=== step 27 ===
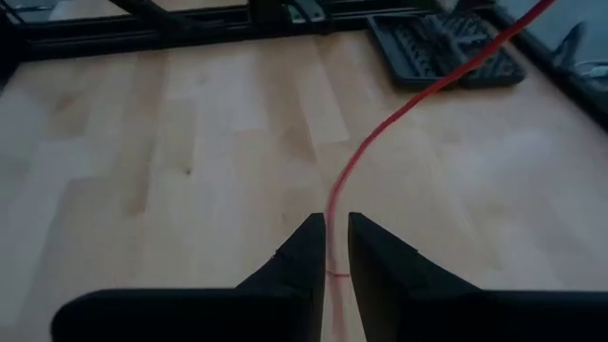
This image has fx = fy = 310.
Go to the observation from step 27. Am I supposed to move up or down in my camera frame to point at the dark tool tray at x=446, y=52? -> up
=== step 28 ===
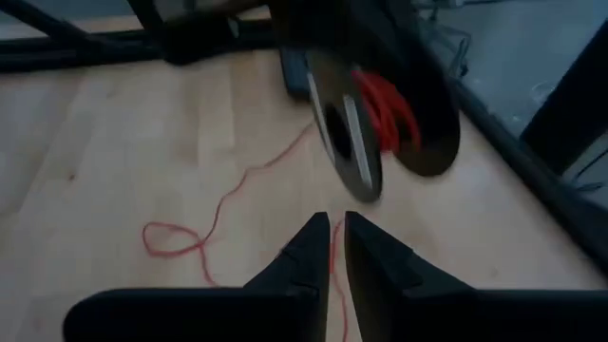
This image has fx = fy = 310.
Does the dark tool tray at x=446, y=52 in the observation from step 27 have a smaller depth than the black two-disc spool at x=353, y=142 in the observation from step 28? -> no
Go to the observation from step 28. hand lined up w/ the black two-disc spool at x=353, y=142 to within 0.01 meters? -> no
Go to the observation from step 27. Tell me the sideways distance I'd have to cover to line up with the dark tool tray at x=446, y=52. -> 0.181 meters right
